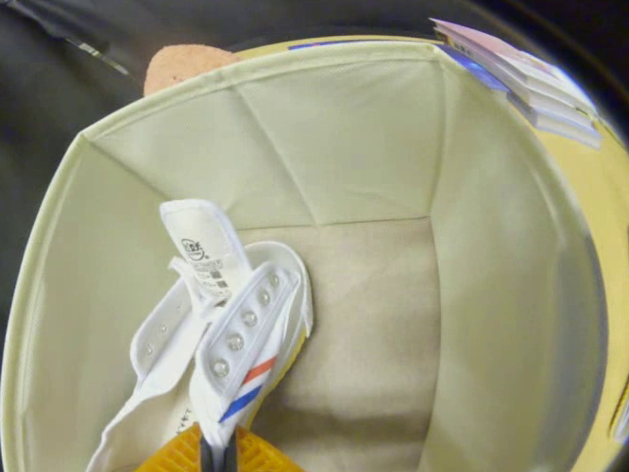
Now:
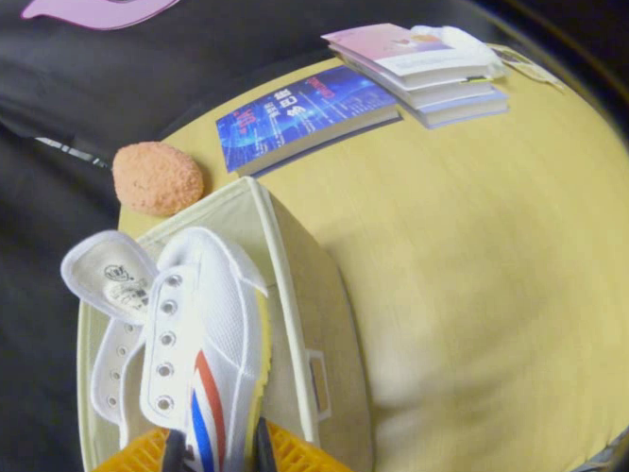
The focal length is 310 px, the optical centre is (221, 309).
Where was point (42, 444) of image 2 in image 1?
out of view
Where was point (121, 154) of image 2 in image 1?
[165, 48]
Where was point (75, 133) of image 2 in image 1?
[111, 40]
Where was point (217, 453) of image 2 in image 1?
moved
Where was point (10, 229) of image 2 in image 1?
[3, 117]
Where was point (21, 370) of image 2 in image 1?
out of view
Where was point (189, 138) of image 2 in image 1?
[244, 57]
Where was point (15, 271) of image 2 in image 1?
out of view
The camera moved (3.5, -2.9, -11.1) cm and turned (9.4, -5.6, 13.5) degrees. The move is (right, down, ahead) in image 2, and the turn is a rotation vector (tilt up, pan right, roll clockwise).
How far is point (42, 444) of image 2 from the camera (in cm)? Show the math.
Match in image 1: out of view, so can't triangulate
Depth by eye ≈ 47.9 cm
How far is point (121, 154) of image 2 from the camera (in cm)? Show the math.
Match in image 1: (165, 48)
Lens distortion: too large to triangulate
Depth by eye ≈ 43.7 cm
